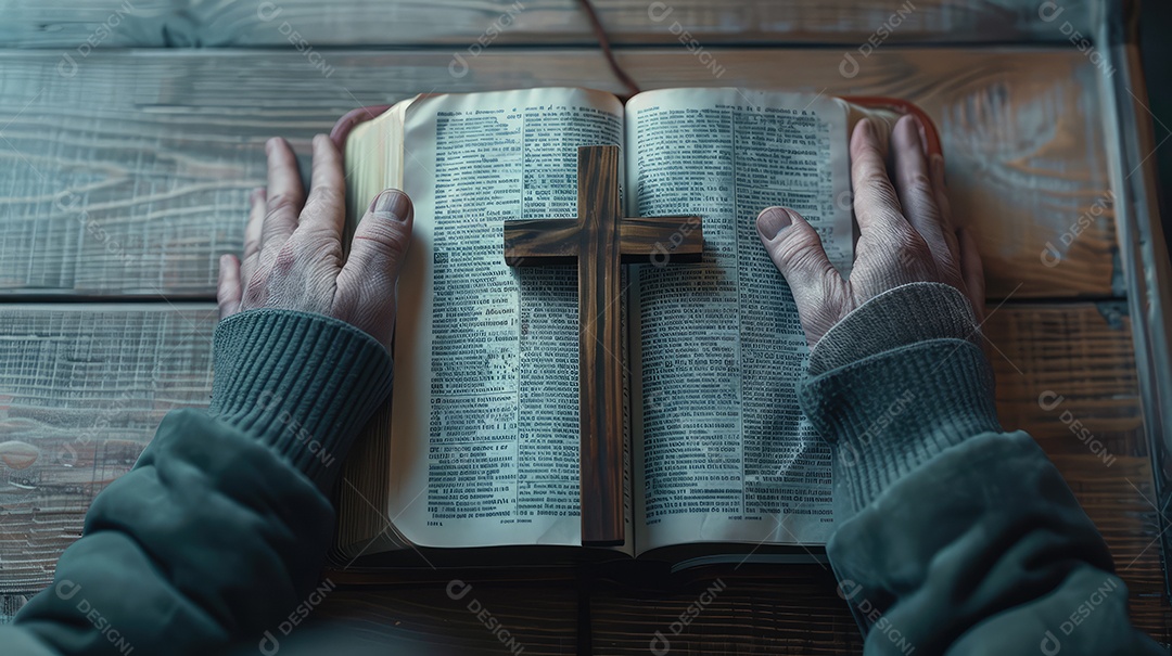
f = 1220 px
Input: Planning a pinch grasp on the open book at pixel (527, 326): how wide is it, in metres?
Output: Approximately 0.300 metres
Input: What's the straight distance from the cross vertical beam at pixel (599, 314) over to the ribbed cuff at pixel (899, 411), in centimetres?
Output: Approximately 14.9 centimetres
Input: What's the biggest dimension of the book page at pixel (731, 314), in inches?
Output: Approximately 8.9 inches
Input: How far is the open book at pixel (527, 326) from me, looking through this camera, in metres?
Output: Approximately 0.608 metres
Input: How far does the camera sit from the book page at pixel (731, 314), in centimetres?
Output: Approximately 61.3 centimetres
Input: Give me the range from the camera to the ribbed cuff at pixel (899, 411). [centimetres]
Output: Approximately 56.5 centimetres
